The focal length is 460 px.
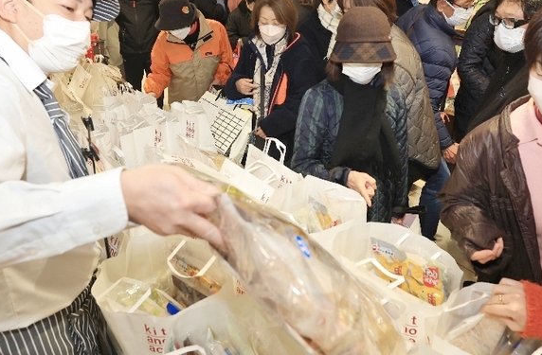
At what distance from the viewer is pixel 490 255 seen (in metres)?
1.28

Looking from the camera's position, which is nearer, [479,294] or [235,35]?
[479,294]

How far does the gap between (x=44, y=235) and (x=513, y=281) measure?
936 mm

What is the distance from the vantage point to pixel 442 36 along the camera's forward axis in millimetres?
2758

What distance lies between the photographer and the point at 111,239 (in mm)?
1900

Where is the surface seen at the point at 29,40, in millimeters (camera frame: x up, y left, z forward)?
(342, 592, 1169)

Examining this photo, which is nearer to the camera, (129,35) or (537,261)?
(537,261)

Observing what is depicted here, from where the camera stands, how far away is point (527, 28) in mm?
1175

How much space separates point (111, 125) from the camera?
92.3 inches

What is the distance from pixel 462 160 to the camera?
1.35 metres

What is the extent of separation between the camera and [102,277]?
1.42 metres

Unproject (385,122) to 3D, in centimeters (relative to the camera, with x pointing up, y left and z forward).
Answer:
(24, -49, 191)

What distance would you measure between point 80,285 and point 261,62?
2.03 m

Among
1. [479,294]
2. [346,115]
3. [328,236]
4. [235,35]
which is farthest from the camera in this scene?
[235,35]

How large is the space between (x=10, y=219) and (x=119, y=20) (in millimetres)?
4723

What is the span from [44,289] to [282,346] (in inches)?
23.7

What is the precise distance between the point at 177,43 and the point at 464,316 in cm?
278

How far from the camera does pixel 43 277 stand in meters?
1.19

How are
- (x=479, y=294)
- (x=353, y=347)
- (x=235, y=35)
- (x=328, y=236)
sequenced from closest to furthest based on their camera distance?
(x=353, y=347), (x=479, y=294), (x=328, y=236), (x=235, y=35)

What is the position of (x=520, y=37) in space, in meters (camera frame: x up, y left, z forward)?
(0.69, -1.22, 2.11)

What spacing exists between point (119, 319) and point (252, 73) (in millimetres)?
2115

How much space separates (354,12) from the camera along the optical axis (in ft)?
5.97
